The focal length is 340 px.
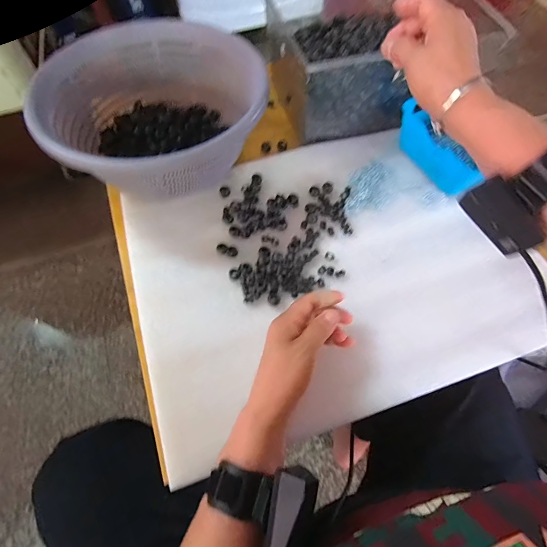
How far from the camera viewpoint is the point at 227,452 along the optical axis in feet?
0.990

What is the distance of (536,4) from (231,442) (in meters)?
2.571

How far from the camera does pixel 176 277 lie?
40.3 centimetres

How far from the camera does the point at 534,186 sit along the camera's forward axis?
274 millimetres

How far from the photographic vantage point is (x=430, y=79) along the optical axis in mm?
300

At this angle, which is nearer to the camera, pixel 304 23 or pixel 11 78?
pixel 11 78

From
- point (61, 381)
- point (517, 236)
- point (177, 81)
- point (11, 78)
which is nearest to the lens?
point (517, 236)

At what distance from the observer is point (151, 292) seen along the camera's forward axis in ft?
1.271

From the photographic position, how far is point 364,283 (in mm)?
421

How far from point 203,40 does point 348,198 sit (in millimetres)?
318

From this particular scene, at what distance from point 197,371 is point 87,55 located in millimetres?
460

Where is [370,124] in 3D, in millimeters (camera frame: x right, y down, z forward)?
(152, -235, 528)

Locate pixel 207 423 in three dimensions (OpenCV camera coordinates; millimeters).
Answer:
(-70, 159, 356)

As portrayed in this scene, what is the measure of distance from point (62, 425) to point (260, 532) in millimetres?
732

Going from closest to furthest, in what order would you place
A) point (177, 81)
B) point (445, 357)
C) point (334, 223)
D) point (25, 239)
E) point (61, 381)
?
point (445, 357)
point (334, 223)
point (177, 81)
point (61, 381)
point (25, 239)

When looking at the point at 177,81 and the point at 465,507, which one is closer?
the point at 465,507

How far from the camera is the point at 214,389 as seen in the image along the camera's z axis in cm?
36.9

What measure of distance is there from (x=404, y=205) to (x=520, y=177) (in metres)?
0.200

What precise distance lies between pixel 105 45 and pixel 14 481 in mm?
911

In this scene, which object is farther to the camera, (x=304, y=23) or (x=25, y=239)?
(x=304, y=23)

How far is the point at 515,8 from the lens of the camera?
1.826m

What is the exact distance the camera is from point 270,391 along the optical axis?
12.34 inches

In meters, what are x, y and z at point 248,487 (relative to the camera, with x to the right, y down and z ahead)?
(-0.022, 0.181, 0.284)
